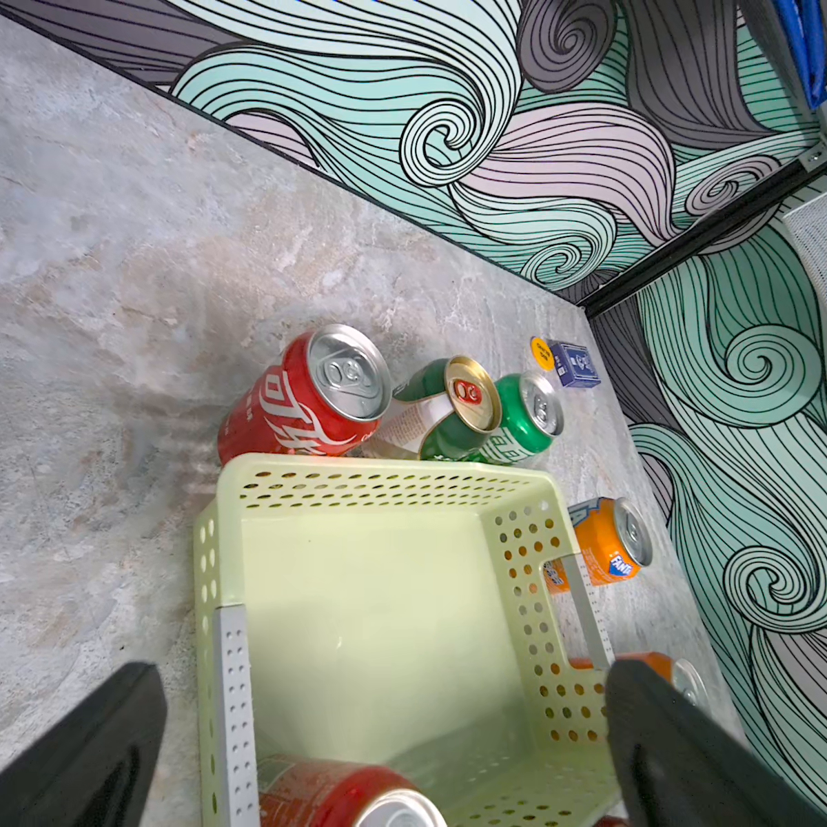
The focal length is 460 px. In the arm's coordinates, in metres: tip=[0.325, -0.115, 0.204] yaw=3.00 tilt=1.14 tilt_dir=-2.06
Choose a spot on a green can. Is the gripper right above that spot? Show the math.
Green can: pixel (526, 432)
Where the gripper would land: (146, 713)
Offset right in the image ≈ 0.205 m
Offset up in the image ≈ 0.173 m
Image right, in the arm's axes = (cos(yaw), sin(yaw)) = (cos(3.00), sin(3.00)) = (-0.990, 0.141)
Image up, in the arm's axes = (-sin(yaw), cos(yaw)) = (-0.141, -0.990)
Move = offset right × image right + offset up × image up = 0.205 × (-0.990, 0.141) + 0.173 × (-0.141, -0.990) = (-0.227, -0.142) m
Target = tip + move = (0.325, -0.115) + (-0.227, -0.142) = (0.098, -0.257) m
Distance to move = √((-0.227)² + (-0.142)²) = 0.268 m
Lined up (within 0.02 m)? 0.268 ≥ 0.02, so no
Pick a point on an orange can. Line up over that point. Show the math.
Orange can: pixel (614, 541)
Where the gripper would land: (146, 713)
Offset right in the image ≈ 0.293 m
Offset up in the image ≈ 0.111 m
Image right, in the arm's axes = (cos(yaw), sin(yaw)) = (cos(3.00), sin(3.00)) = (-0.990, 0.141)
Image up, in the arm's axes = (-sin(yaw), cos(yaw)) = (-0.141, -0.990)
Move = offset right × image right + offset up × image up = 0.293 × (-0.990, 0.141) + 0.111 × (-0.141, -0.990) = (-0.306, -0.069) m
Target = tip + move = (0.325, -0.115) + (-0.306, -0.069) = (0.019, -0.184) m
Distance to move = √((-0.306)² + (-0.069)²) = 0.314 m
Lined up to begin with (within 0.02 m)? 0.314 ≥ 0.02, so no
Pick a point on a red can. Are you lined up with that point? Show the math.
Red can: pixel (315, 403)
Where the gripper would land: (146, 713)
Offset right in the image ≈ 0.024 m
Offset up in the image ≈ 0.124 m
Image right, in the arm's axes = (cos(yaw), sin(yaw)) = (cos(3.00), sin(3.00)) = (-0.990, 0.141)
Image up, in the arm's axes = (-sin(yaw), cos(yaw)) = (-0.141, -0.990)
Move = offset right × image right + offset up × image up = 0.024 × (-0.990, 0.141) + 0.124 × (-0.141, -0.990) = (-0.041, -0.119) m
Target = tip + move = (0.325, -0.115) + (-0.041, -0.119) = (0.284, -0.234) m
Distance to move = √((-0.041)² + (-0.119)²) = 0.126 m
Lined up (within 0.02 m)? 0.126 ≥ 0.02, so no
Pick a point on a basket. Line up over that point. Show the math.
Basket: pixel (393, 656)
Where the gripper would land: (146, 713)
Offset right in the image ≈ 0.156 m
Offset up in the image ≈ 0.035 m
Image right, in the arm's axes = (cos(yaw), sin(yaw)) = (cos(3.00), sin(3.00)) = (-0.990, 0.141)
Image up, in the arm's axes = (-sin(yaw), cos(yaw)) = (-0.141, -0.990)
Move = offset right × image right + offset up × image up = 0.156 × (-0.990, 0.141) + 0.035 × (-0.141, -0.990) = (-0.159, -0.013) m
Target = tip + move = (0.325, -0.115) + (-0.159, -0.013) = (0.166, -0.128) m
Distance to move = √((-0.159)² + (-0.013)²) = 0.160 m
Lined up to begin with (within 0.02 m)? 0.160 ≥ 0.02, so no
